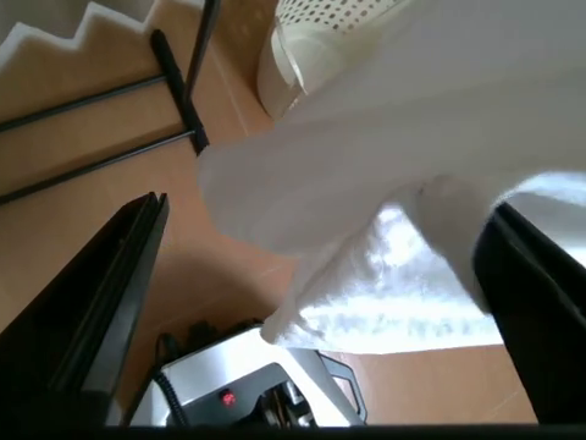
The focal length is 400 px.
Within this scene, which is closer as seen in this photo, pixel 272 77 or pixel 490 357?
pixel 272 77

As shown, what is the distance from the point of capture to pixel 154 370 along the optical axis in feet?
2.775

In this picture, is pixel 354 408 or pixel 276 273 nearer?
pixel 354 408

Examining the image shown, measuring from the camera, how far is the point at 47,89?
3.327ft

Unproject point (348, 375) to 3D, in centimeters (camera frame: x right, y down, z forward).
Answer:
(13.9, 39.2, 101.1)

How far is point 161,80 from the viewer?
1103 mm

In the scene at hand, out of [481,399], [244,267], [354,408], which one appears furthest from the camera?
[481,399]

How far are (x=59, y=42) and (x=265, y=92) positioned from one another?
1.825 feet

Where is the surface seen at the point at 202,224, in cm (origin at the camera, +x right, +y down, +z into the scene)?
(-25.8, 1.1, 112.7)

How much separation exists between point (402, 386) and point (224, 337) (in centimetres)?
74.7

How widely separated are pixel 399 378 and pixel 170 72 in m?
1.189

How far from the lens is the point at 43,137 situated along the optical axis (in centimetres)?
100.4

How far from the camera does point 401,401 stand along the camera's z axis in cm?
133.4

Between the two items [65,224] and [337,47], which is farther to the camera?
[337,47]

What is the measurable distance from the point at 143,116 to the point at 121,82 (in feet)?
0.354

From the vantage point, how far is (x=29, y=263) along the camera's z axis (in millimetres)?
979

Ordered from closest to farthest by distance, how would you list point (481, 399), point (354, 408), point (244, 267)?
point (354, 408)
point (244, 267)
point (481, 399)

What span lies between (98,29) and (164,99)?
9.78 inches

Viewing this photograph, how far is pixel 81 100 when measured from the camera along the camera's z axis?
102.9 centimetres

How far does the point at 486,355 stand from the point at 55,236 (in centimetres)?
145.5

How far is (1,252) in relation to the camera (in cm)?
95.9

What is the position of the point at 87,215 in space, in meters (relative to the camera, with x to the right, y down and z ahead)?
(-0.539, -0.012, 1.030)

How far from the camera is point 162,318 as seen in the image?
107.7cm
